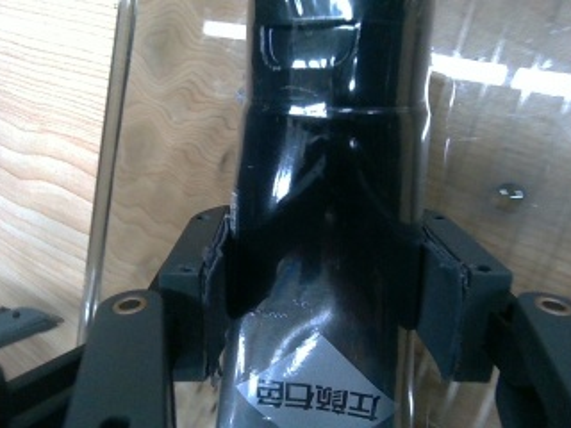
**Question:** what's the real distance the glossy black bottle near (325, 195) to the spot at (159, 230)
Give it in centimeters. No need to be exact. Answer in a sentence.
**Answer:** The glossy black bottle near (325, 195) and the spot at (159, 230) sit about 12 cm from each other.

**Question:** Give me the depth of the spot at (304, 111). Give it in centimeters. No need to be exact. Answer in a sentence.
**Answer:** The camera is separated from the spot at (304, 111) by 7 cm.

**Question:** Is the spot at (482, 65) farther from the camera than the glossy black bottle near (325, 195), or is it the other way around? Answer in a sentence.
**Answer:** Ranking the spot at (482, 65) and the glossy black bottle near (325, 195) by depth, the farther comes out as the spot at (482, 65).

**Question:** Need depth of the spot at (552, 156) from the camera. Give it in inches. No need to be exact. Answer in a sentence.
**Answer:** The camera sees the spot at (552, 156) at a depth of 4 in.

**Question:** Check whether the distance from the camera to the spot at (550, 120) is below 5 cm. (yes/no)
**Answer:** No.

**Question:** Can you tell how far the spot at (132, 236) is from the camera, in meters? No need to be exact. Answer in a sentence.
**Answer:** Looking through the camera, the spot at (132, 236) is about 0.18 m away.

